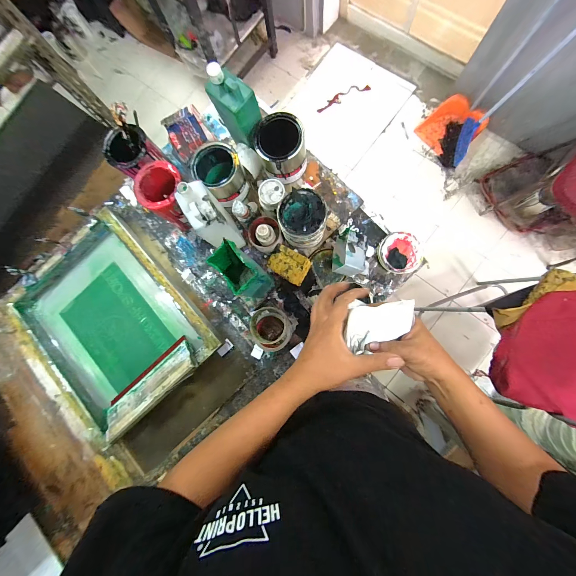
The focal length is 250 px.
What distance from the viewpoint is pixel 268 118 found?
52.1cm

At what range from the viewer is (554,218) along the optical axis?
1.24 metres

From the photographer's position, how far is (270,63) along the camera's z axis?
1.67 m

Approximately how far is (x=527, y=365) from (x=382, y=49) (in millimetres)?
1916

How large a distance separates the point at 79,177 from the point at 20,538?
134.1 centimetres

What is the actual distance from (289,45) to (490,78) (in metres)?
1.25

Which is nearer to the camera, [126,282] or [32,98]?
[126,282]

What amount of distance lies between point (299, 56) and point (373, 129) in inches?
29.28

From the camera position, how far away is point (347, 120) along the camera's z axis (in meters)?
1.58

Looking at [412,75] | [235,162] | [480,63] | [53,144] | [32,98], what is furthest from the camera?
[412,75]

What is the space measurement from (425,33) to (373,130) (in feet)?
1.73

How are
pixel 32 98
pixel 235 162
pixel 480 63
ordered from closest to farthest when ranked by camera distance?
pixel 235 162
pixel 32 98
pixel 480 63

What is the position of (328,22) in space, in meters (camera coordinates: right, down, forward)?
(0.266, -1.756, 1.636)

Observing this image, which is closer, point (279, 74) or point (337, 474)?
point (337, 474)

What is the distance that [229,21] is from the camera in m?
1.35

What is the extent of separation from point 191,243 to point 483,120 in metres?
1.59

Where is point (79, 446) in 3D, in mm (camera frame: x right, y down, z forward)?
(-570, 434, 675)

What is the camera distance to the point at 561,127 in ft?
3.60

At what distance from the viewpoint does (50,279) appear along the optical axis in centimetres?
66.9

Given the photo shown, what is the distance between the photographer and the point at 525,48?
3.400ft

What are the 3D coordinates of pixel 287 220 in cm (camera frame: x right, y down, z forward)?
(-0.1, -13.8, 50.4)

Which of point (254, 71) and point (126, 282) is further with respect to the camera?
point (254, 71)

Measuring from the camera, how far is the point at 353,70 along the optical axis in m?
1.61
